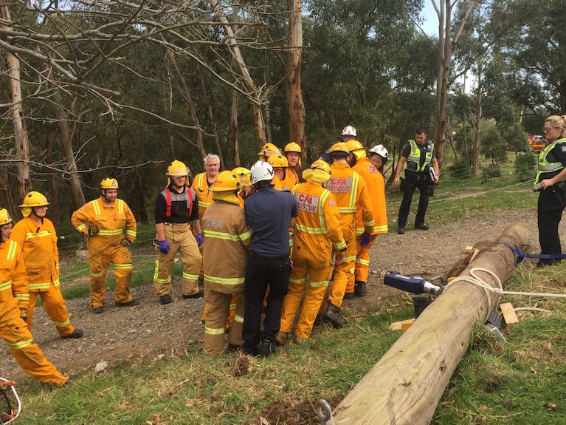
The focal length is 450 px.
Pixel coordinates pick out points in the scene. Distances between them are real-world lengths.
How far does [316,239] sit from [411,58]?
1835 cm

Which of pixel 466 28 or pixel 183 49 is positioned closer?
pixel 183 49

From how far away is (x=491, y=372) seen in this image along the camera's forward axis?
117 inches

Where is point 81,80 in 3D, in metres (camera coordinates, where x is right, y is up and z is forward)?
(-1.29, 0.84, 2.86)

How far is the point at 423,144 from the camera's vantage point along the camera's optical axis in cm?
816

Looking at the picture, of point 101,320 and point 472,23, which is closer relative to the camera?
point 101,320

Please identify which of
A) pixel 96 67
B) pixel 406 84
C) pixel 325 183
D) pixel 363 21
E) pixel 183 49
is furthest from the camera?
pixel 406 84

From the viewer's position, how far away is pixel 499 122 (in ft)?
84.5

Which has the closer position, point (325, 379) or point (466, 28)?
point (325, 379)

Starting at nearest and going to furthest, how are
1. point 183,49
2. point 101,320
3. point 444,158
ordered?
1. point 183,49
2. point 101,320
3. point 444,158

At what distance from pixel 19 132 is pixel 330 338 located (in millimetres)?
8955

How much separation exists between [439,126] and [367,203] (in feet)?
40.7

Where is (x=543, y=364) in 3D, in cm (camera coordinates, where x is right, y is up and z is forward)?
(178, -104, 307)

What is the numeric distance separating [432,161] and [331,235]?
4.51 m

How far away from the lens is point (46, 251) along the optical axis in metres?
5.43

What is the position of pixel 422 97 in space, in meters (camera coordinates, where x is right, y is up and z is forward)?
(6.50, 5.33, 20.90)

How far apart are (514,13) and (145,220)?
2147 centimetres

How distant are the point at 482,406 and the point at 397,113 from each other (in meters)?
19.1

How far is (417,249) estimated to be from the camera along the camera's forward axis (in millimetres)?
7396

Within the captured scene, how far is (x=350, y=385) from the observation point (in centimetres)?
314

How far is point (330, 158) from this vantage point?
5992 mm

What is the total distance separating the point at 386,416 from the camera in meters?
2.22

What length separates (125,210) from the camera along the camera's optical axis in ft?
21.8
